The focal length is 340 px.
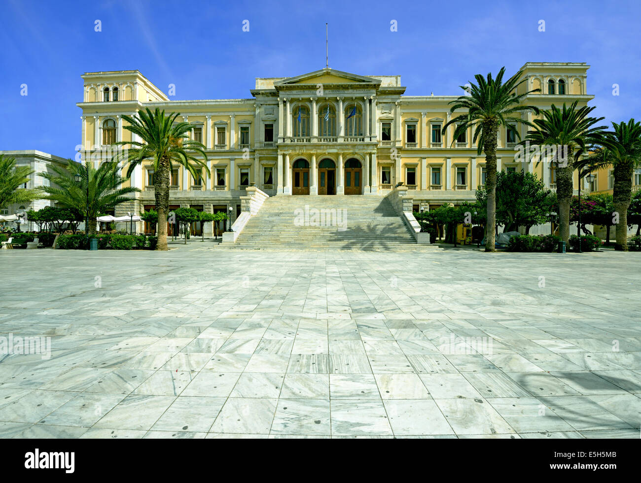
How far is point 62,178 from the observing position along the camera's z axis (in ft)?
81.0

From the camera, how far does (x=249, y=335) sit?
505cm

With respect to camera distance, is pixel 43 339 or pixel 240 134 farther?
pixel 240 134

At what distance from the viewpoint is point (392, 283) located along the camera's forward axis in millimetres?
9969

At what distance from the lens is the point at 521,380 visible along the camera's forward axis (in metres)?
3.59

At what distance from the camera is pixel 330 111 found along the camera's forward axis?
40750 millimetres

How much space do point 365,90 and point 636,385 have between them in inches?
1583

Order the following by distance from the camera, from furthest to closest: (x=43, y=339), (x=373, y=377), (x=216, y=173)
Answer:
(x=216, y=173), (x=43, y=339), (x=373, y=377)

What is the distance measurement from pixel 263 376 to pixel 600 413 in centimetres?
307

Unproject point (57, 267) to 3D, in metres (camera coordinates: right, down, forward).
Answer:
(-10.22, 1.02, 13.41)

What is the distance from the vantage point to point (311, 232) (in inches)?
1032

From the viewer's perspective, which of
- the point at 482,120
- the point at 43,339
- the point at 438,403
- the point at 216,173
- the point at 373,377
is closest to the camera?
the point at 438,403

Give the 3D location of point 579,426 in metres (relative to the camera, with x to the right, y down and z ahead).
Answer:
(2.04, 1.47, 2.72)

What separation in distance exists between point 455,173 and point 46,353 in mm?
44536

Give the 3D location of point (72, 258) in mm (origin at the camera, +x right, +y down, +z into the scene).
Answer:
(-12753, 861, 17703)

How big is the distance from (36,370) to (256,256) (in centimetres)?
1491

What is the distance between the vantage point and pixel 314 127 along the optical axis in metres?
39.8

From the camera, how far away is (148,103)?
142 feet

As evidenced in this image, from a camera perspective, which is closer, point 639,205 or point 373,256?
point 373,256

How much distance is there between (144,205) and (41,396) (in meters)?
45.2

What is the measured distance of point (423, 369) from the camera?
386 cm

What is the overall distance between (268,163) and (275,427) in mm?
42243

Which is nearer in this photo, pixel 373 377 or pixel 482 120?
pixel 373 377
